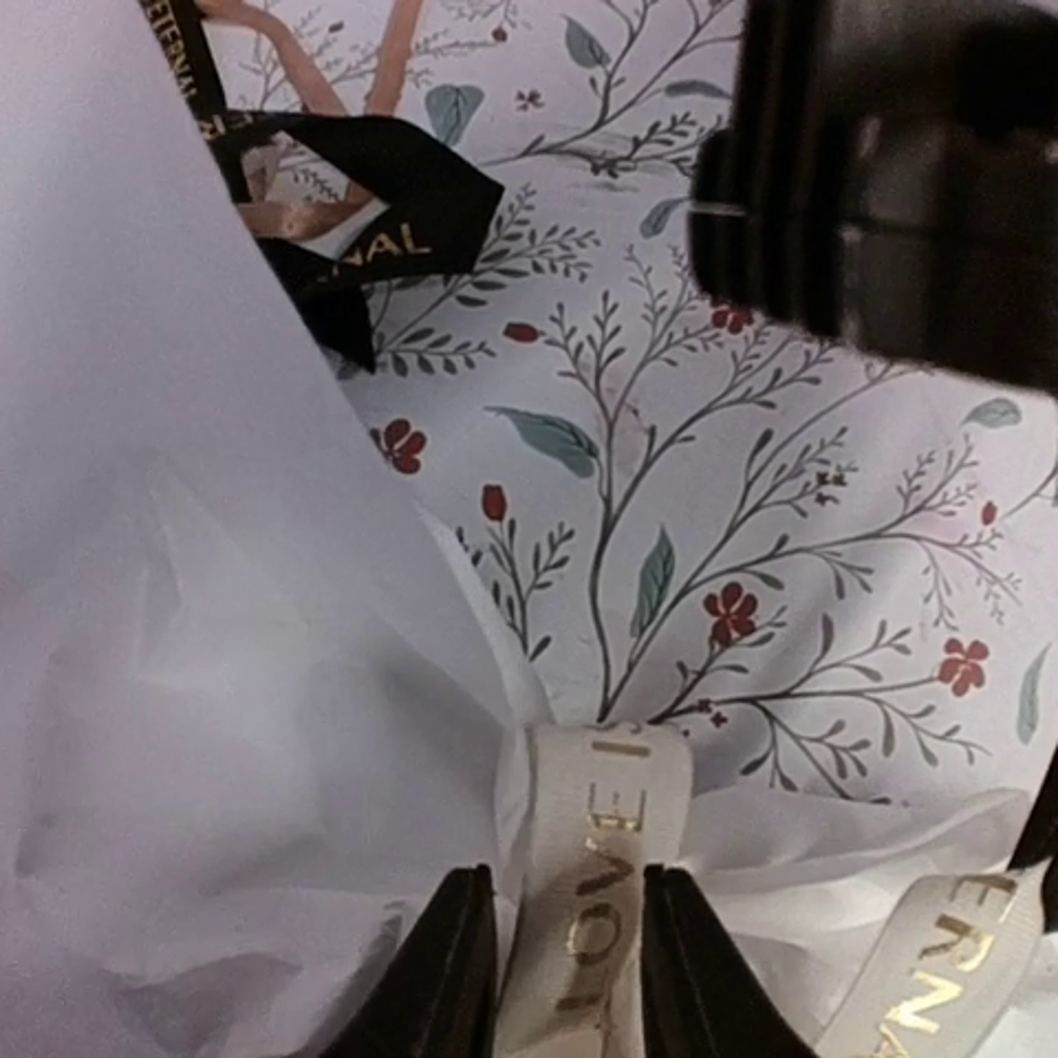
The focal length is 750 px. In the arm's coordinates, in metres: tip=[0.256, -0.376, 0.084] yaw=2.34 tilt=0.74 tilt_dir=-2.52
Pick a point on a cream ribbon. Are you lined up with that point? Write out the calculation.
Cream ribbon: pixel (589, 816)
Where the gripper would land if lowered straight down: (567, 896)
Offset right in the picture ≈ 0.004 m
Offset up in the picture ≈ 0.011 m
Picture right, in the arm's axes = (cos(yaw), sin(yaw)) = (cos(2.34), sin(2.34)) = (-0.696, 0.718)
Picture up, in the arm's axes = (-sin(yaw), cos(yaw)) = (-0.718, -0.696)
Move = offset right × picture right + offset up × picture up = 0.004 × (-0.696, 0.718) + 0.011 × (-0.718, -0.696) = (-0.011, -0.005) m
Goal = tip + move = (0.256, -0.376) + (-0.011, -0.005) = (0.245, -0.381) m
Length of the move = √((-0.011)² + (-0.005)²) = 0.012 m
Lined up (within 0.02 m)? 0.012 < 0.02, so yes
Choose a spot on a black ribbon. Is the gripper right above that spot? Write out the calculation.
Black ribbon: pixel (378, 223)
Where the gripper would land if lowered straight down: (567, 896)
Offset right in the picture ≈ -0.044 m
Offset up in the picture ≈ 0.161 m
Picture right, in the arm's axes = (cos(yaw), sin(yaw)) = (cos(2.34), sin(2.34)) = (-0.696, 0.718)
Picture up, in the arm's axes = (-sin(yaw), cos(yaw)) = (-0.718, -0.696)
Move = offset right × picture right + offset up × picture up = -0.044 × (-0.696, 0.718) + 0.161 × (-0.718, -0.696) = (-0.085, -0.144) m
Goal = tip + move = (0.256, -0.376) + (-0.085, -0.144) = (0.171, -0.520) m
Length of the move = √((-0.085)² + (-0.144)²) = 0.167 m
Lined up (within 0.02 m)? 0.167 ≥ 0.02, so no
